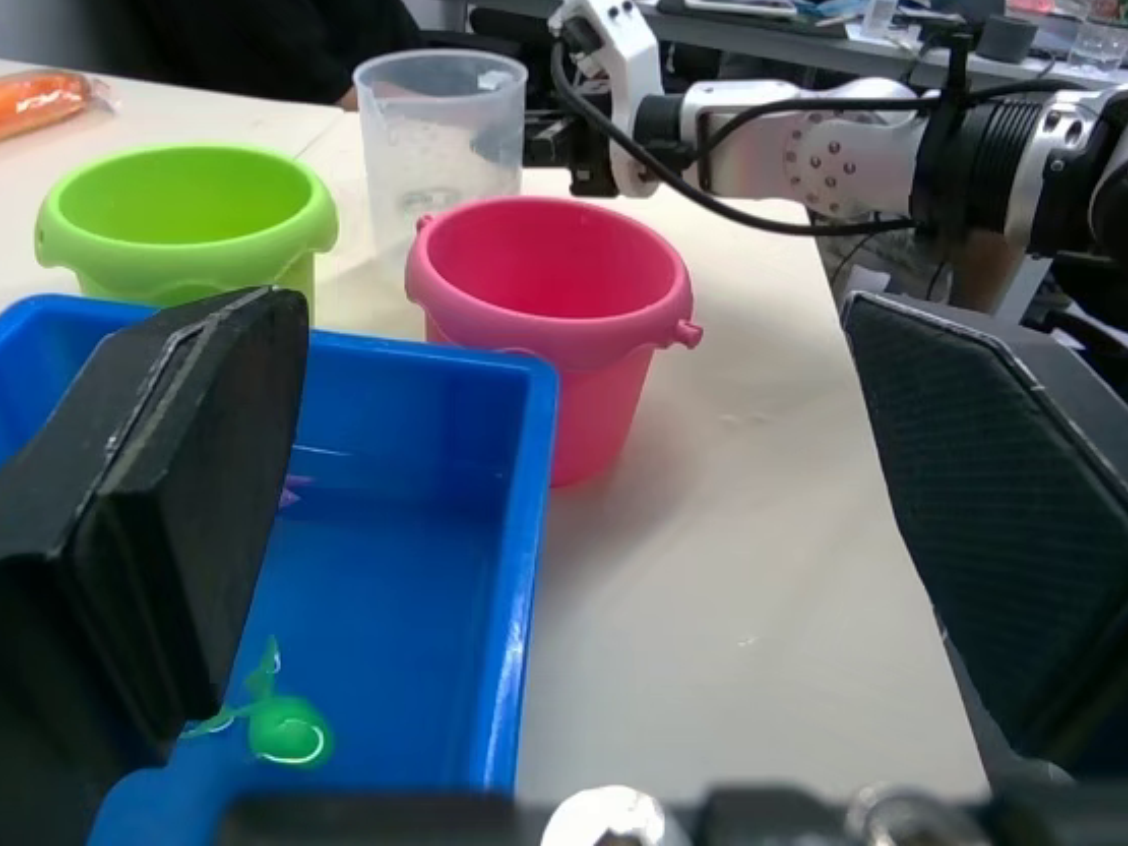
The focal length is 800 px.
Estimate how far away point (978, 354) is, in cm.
7.1
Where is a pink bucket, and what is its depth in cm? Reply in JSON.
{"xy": [564, 281], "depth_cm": 38.1}
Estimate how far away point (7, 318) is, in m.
0.281
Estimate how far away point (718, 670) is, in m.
0.277
